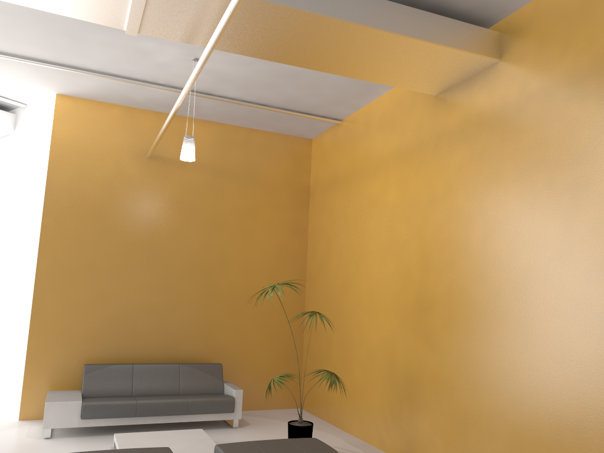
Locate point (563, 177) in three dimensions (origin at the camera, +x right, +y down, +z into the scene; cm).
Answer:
(212, -39, 424)

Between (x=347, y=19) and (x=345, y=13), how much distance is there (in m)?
0.05

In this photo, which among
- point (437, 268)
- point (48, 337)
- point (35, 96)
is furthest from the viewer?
point (35, 96)

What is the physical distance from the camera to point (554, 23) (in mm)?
4477

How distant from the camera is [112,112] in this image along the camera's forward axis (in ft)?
25.5

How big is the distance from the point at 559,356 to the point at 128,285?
18.8 ft

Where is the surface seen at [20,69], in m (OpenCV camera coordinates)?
(-3.61, -2.01, 6.72)

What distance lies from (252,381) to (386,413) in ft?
8.72

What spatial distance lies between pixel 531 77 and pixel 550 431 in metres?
2.99

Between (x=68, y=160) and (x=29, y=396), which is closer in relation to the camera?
(x=29, y=396)

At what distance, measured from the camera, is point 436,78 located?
17.9ft

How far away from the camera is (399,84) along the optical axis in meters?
5.63

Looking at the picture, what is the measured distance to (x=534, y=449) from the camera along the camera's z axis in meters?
4.24

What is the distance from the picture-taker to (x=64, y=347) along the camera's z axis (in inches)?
283

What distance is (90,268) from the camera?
7.42 meters

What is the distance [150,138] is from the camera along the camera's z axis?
7.96 metres

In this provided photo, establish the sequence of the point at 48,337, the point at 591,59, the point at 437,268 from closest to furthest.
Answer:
the point at 591,59, the point at 437,268, the point at 48,337

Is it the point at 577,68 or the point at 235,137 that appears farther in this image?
the point at 235,137

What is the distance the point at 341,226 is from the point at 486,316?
3190 millimetres

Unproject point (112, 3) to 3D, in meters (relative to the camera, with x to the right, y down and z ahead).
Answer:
(-1.52, -1.78, 4.18)

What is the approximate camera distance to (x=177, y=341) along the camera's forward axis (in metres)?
7.78

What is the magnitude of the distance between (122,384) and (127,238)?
6.75 feet

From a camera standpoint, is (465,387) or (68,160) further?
(68,160)
